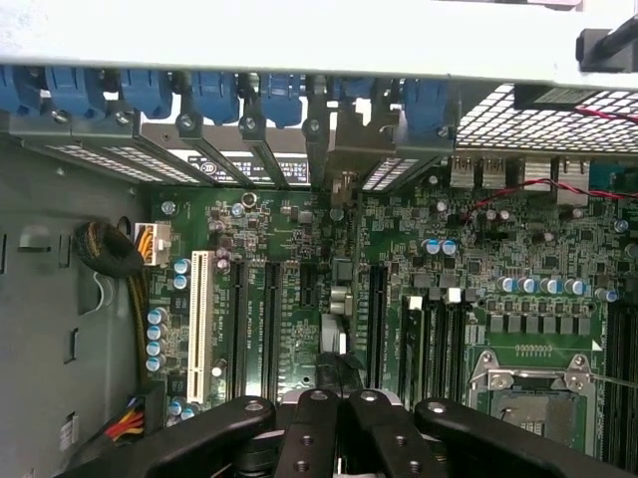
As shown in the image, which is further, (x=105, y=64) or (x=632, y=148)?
(x=632, y=148)

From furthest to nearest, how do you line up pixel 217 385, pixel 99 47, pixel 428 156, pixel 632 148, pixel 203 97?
pixel 217 385 > pixel 632 148 > pixel 428 156 > pixel 203 97 > pixel 99 47

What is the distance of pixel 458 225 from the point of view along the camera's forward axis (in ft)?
0.763

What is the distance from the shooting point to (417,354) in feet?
0.757

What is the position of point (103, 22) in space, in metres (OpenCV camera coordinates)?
(-0.046, -0.047, 0.082)

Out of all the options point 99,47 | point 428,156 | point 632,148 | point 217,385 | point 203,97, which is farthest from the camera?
point 217,385

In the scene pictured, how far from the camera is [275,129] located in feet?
0.414

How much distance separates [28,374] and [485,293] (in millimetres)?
228

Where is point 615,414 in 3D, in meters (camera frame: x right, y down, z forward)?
(0.177, 0.102, 0.231)

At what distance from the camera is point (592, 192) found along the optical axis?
0.673 feet

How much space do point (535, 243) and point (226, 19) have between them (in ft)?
0.710

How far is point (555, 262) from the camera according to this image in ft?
0.761

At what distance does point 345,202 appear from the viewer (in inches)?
7.22

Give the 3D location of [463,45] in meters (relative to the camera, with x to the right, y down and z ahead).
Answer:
(0.031, -0.042, 0.083)

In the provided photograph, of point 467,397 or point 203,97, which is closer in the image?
point 203,97

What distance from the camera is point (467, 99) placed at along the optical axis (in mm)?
131

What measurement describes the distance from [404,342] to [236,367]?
0.327ft

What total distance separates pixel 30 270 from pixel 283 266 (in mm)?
123

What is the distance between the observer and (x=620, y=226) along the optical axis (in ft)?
0.764

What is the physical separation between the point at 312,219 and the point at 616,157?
0.165m

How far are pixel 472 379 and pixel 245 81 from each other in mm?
206

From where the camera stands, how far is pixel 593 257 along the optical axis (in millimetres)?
233
